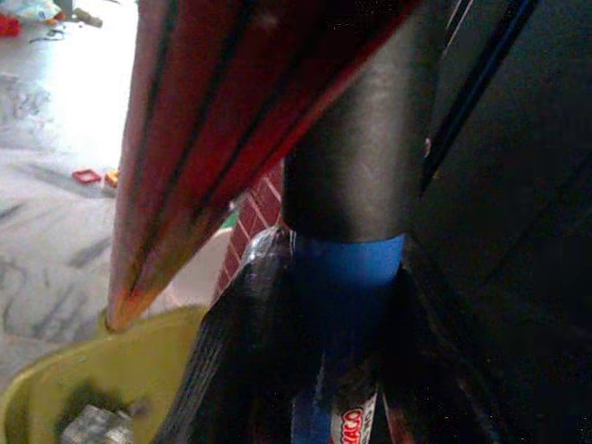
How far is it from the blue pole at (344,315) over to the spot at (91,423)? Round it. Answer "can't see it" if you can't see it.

They're about 62 cm apart.

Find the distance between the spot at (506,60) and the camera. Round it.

The depth is 35 cm.

